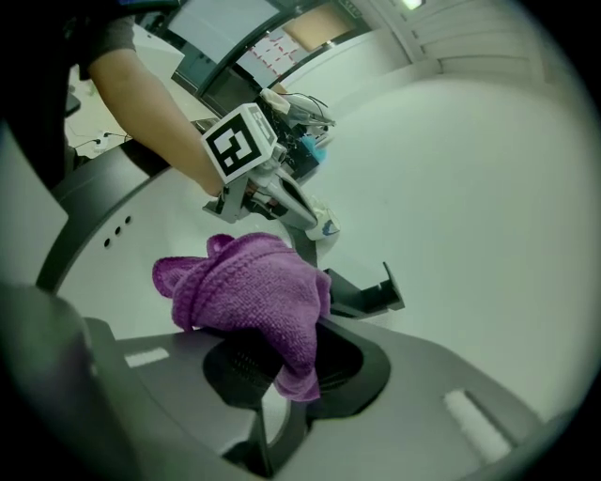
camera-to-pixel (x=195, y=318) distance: 6.2cm
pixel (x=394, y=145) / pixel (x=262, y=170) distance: 64.9cm
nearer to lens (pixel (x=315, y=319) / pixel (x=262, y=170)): Pixel (x=315, y=319)
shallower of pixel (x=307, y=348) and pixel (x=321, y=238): Pixel (x=307, y=348)
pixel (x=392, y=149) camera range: 48.3cm
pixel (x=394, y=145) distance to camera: 48.7cm
